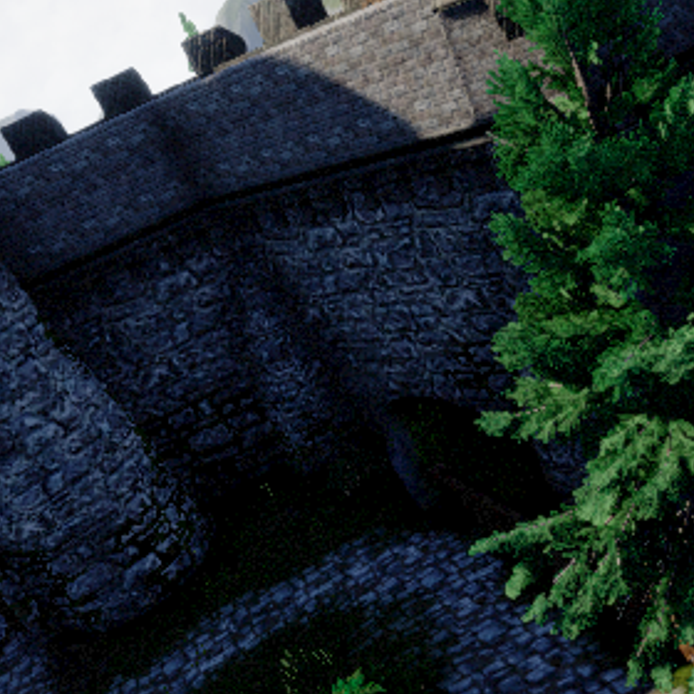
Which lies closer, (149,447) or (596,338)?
(596,338)

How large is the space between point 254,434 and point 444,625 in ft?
33.9

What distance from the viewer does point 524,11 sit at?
825 cm

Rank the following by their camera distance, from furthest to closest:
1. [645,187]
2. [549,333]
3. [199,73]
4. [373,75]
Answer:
[199,73]
[373,75]
[645,187]
[549,333]

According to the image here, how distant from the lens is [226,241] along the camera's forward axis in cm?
2123

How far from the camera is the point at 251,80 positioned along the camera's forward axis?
56.5 feet

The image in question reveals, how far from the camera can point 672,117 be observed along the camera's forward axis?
791 cm

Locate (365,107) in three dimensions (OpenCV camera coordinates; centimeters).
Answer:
(43, -478, 1589)

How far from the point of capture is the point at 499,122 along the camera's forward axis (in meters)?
9.41

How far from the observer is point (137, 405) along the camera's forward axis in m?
22.6

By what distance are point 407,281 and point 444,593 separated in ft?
23.4

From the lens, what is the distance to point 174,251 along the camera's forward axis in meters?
21.1

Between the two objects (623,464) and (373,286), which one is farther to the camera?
(373,286)

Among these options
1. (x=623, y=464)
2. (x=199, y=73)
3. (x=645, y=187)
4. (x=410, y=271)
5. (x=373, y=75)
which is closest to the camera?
(x=623, y=464)

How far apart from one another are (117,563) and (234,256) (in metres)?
8.36

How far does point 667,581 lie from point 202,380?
50.3ft

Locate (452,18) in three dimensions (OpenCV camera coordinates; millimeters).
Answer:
(1882, -5732, 13792)

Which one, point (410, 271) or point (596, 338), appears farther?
point (410, 271)

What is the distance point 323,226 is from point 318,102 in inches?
135

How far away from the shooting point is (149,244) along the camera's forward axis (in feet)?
69.0

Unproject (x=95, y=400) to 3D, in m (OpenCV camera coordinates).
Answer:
(-6.05, 1.29, 19.70)

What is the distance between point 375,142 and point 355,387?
7.85m

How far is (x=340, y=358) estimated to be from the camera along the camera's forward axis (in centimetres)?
2164
